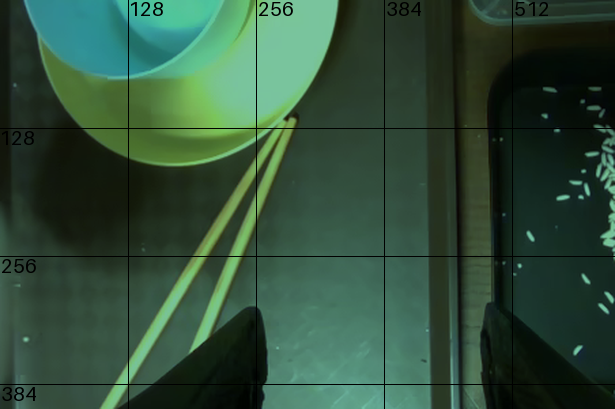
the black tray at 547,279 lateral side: Right.
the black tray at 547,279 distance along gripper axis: 4.6 inches.
